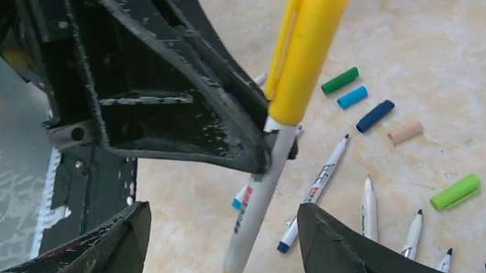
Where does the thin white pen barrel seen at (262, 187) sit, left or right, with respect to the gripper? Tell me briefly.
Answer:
Confirmed: right.
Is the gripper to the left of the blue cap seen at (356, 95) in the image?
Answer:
Yes
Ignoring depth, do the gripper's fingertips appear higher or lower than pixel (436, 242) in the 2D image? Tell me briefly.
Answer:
The gripper's fingertips are higher in the 2D image.
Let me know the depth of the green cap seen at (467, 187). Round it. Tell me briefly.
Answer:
Roughly 29 cm.
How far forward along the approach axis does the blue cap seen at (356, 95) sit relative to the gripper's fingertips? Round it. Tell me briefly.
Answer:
21 cm.
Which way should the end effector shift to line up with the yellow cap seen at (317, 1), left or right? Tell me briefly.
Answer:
Right, as far as I can tell.
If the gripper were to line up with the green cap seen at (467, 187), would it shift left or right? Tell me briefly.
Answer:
Right, as far as I can tell.
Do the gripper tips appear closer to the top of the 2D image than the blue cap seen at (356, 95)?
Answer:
No.
